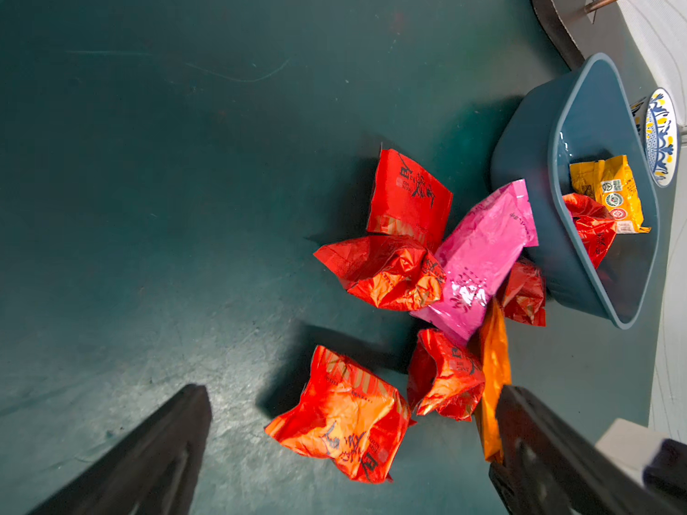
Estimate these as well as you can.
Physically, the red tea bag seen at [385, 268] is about 69 mm in length.
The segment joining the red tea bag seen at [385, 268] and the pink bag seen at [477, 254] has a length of 87 mm.
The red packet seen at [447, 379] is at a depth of 203 mm.
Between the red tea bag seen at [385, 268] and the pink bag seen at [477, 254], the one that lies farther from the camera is the pink bag.
